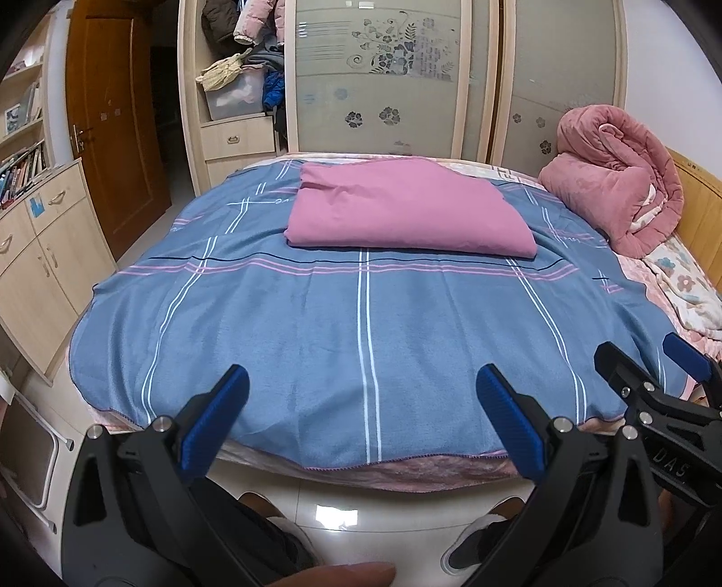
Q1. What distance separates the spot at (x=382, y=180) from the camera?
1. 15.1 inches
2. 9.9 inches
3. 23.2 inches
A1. 3.

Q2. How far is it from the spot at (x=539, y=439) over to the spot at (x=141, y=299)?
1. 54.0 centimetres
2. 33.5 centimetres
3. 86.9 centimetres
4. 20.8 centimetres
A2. 1.

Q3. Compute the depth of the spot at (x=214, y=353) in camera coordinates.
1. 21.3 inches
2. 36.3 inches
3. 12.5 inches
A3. 3.

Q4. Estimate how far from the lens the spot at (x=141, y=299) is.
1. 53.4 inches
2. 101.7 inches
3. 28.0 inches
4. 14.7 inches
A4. 4.

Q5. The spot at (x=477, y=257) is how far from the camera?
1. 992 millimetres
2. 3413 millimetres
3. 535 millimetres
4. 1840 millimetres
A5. 3.

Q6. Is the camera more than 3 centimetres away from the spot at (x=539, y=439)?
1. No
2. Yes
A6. 2.

